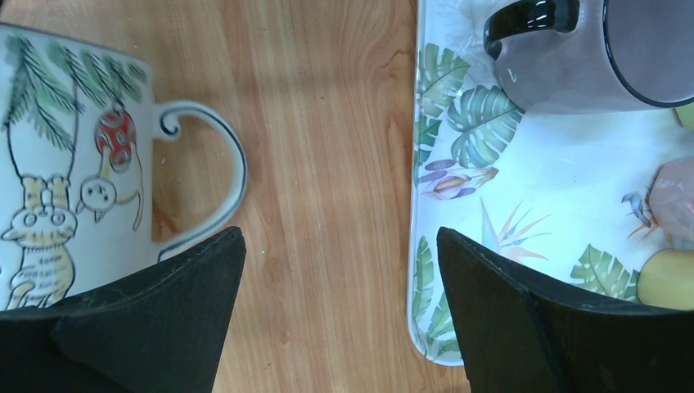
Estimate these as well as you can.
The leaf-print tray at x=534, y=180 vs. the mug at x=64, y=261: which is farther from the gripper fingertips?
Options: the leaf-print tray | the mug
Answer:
the leaf-print tray
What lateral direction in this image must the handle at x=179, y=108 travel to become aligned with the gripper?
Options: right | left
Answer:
right
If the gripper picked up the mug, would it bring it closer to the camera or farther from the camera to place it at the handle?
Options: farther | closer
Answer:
farther
